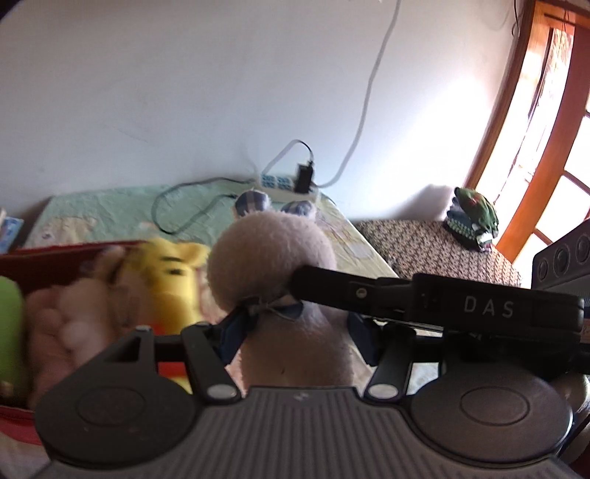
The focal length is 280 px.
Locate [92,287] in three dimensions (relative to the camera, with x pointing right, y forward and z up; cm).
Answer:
(-21.2, 21.1, -4.3)

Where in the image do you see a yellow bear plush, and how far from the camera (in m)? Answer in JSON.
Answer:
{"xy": [173, 273], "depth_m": 0.209}

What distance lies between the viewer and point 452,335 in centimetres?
8.7

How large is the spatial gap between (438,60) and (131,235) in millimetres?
1071

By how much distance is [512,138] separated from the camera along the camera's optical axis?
1094 mm

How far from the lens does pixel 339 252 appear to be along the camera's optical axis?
57.0cm

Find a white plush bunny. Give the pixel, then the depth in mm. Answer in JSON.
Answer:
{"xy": [273, 258], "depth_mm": 131}

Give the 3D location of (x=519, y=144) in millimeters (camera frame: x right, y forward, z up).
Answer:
(1260, 1156, 586)

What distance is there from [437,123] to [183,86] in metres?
0.901

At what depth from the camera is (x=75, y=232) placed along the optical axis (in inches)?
16.05

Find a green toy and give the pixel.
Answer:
(9, 335)

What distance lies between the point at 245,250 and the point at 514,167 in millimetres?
1778

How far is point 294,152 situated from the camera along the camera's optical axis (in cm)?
75.5

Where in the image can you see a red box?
[55,258]

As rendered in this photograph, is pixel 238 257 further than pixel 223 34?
No

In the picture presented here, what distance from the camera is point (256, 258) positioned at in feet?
0.431

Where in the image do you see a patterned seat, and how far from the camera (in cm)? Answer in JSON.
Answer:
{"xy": [435, 247], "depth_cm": 97.0}

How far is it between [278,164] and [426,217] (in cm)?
81.6

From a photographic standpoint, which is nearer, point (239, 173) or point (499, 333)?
point (499, 333)

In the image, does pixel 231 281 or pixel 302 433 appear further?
pixel 231 281

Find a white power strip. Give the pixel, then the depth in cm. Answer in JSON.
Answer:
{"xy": [288, 184], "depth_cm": 69.2}

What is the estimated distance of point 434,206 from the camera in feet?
4.000

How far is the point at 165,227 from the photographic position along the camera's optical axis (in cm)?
49.9
